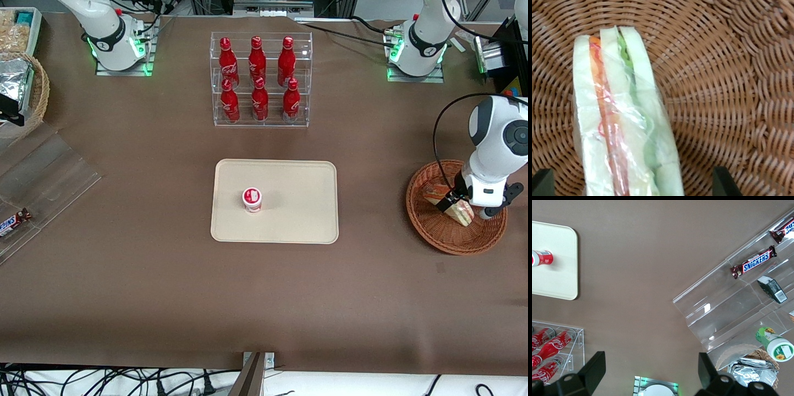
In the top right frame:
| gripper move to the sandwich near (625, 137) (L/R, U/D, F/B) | 0.1 cm to the left, then 2.4 cm up, then 2.4 cm back |
